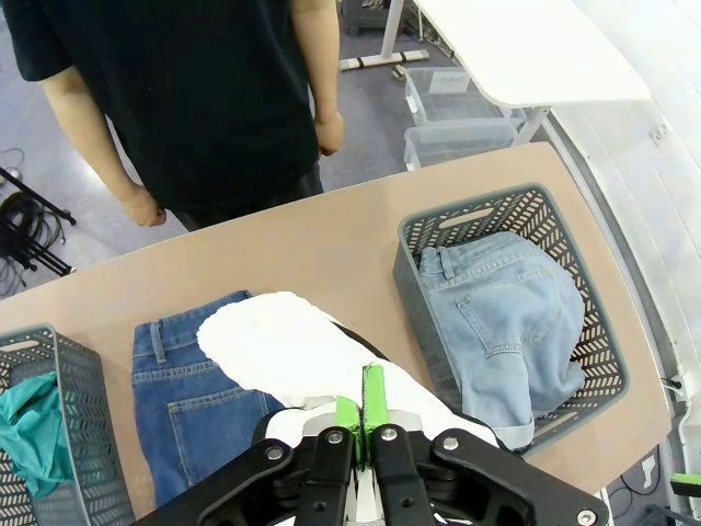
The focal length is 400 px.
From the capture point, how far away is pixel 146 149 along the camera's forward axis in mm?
529

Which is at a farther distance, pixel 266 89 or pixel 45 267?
pixel 45 267

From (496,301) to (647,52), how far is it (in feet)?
4.91

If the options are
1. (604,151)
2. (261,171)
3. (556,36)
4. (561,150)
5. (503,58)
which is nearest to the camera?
(261,171)

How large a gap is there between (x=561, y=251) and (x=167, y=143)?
577 millimetres

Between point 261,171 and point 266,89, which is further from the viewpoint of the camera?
point 261,171

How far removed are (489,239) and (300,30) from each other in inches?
16.55

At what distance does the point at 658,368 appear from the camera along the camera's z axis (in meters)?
1.37

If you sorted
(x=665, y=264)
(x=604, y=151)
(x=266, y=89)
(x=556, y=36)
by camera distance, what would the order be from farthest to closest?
(x=604, y=151)
(x=665, y=264)
(x=556, y=36)
(x=266, y=89)

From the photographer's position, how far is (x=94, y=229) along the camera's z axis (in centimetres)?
146.7

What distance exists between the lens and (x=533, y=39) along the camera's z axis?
80.6 centimetres

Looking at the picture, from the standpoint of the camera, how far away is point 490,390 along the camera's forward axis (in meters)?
0.38

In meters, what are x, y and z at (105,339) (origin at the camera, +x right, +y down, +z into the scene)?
(-0.358, 0.109, 0.498)

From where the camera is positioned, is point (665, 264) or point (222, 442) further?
point (665, 264)

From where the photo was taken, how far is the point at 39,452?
33.6 centimetres

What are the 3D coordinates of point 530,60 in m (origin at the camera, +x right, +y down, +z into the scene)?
(0.424, -0.477, 0.771)

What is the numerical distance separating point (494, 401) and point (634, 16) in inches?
65.39

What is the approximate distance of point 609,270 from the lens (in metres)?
0.58

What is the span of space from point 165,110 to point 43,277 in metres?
1.45

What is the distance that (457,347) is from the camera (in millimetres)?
434

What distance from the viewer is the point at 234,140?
0.57 meters

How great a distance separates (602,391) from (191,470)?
0.54 meters

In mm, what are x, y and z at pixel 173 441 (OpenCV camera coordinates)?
(-220, 220, 428)
